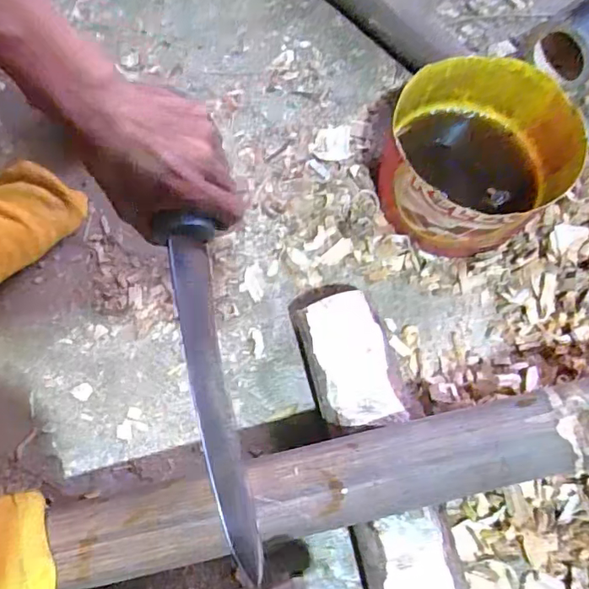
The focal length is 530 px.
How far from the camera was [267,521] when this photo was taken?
0.35 metres

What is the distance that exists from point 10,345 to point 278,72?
375mm

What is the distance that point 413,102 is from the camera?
1.578 ft

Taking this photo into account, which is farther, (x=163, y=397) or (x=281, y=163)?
(x=281, y=163)

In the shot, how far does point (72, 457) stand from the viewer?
17.41 inches

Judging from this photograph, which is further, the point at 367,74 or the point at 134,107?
the point at 367,74

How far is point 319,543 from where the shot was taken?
42.7cm

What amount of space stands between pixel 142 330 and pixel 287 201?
18.3 cm

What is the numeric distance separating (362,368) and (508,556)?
0.633ft

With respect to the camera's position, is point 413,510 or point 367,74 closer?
point 413,510

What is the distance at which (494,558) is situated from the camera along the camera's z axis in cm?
42.6

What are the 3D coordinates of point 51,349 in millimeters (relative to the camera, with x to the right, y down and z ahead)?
(-215, 49, 468)

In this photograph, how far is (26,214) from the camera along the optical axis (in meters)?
0.47

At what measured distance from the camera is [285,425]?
1.509ft

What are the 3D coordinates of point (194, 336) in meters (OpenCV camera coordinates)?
(-0.065, 0.027, 0.347)

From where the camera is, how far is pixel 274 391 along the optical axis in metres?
0.47

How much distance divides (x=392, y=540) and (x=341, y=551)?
70 millimetres

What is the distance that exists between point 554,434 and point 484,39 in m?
0.42

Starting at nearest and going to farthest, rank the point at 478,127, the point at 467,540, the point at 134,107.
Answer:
the point at 134,107
the point at 467,540
the point at 478,127

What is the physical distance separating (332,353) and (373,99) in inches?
10.91

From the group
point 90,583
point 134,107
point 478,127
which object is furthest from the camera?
point 478,127

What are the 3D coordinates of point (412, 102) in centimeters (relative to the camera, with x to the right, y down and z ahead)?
(10.4, -17.0, 48.1)

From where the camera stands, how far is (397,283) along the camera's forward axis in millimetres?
495
